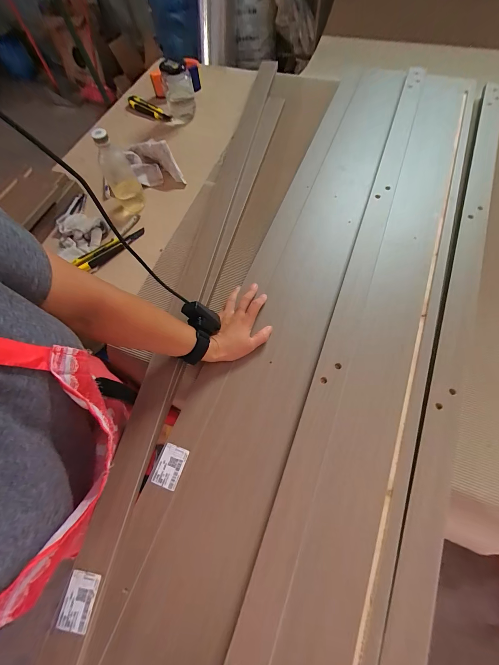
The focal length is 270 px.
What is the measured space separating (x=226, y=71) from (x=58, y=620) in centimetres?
121.1

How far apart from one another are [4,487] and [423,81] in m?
1.141

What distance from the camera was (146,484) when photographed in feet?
1.369

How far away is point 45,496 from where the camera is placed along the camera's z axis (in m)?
0.221

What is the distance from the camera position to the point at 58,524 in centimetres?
23.0

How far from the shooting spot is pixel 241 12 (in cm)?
146.7

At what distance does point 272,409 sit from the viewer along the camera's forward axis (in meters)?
0.465

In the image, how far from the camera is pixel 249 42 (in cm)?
157.7

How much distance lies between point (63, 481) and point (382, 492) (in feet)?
1.324

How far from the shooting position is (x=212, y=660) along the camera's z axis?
34.4cm

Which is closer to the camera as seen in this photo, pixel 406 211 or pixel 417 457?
pixel 417 457

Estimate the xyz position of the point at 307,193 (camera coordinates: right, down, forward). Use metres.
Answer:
(0.136, -0.325, 0.630)

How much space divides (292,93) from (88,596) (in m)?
1.211

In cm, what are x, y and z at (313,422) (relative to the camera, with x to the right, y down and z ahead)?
(10.7, 14.9, 44.6)

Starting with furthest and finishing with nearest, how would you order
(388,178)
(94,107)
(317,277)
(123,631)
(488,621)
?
(94,107) > (488,621) > (388,178) > (317,277) > (123,631)

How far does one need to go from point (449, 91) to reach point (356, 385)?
865mm

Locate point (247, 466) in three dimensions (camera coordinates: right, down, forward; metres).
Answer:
(-0.003, 0.218, 0.438)

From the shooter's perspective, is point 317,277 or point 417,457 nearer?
point 417,457

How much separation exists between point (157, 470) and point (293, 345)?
0.990 ft

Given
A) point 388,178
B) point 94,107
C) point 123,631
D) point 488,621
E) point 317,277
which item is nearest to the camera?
point 123,631

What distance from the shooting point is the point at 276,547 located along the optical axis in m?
0.393

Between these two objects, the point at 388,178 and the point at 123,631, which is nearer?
the point at 123,631

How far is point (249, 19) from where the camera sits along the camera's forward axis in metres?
1.474
